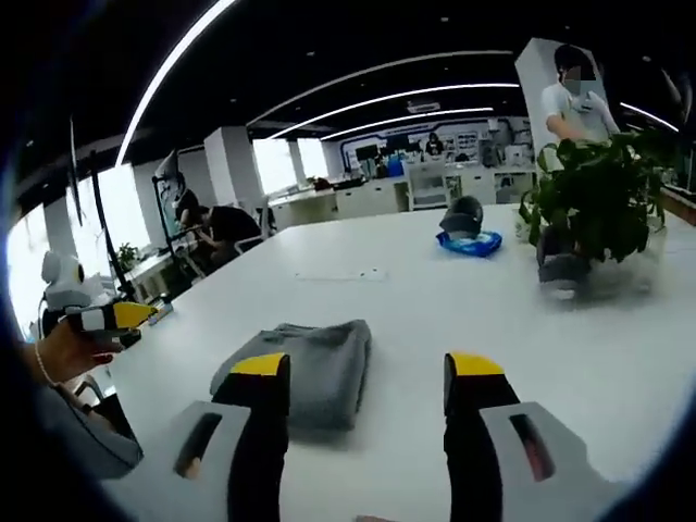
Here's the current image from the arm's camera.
- Distance from camera: which is greater, the towel at 305,364 or the spot at pixel 303,331?
A: the towel at 305,364 B: the spot at pixel 303,331
- B
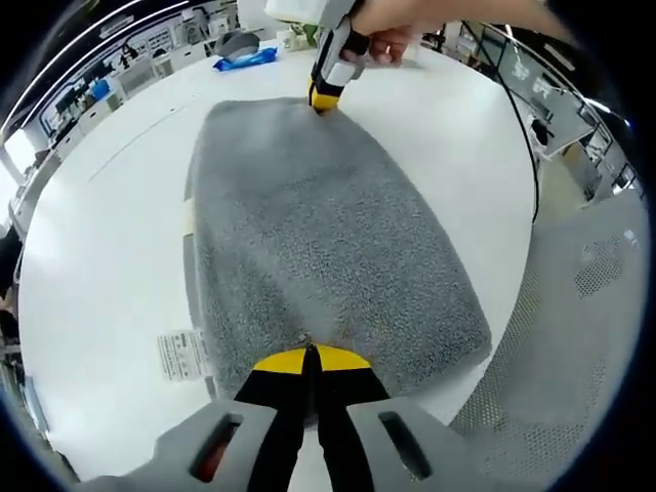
- Distance from camera: which is greater, the spot at pixel 144,237 or the white care label at 179,352?
A: the white care label at 179,352 B: the spot at pixel 144,237
- B
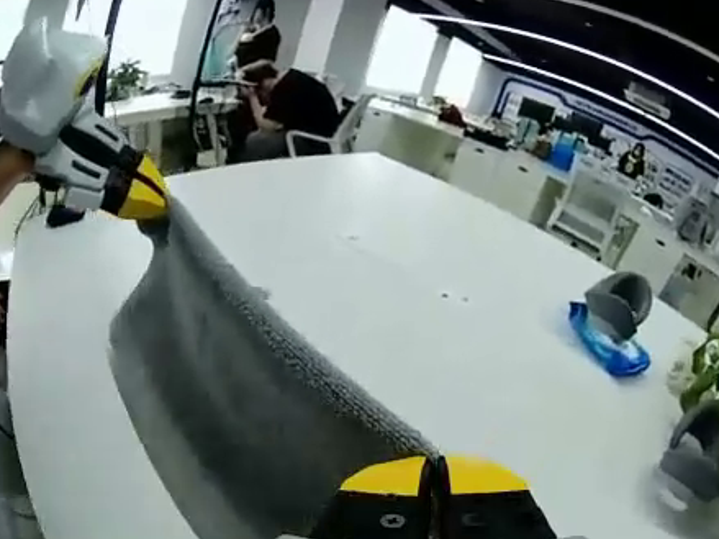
- Distance from camera: which is greater, the spot at pixel 331,138 or the spot at pixel 474,163?
A: the spot at pixel 474,163 B: the spot at pixel 331,138
- A
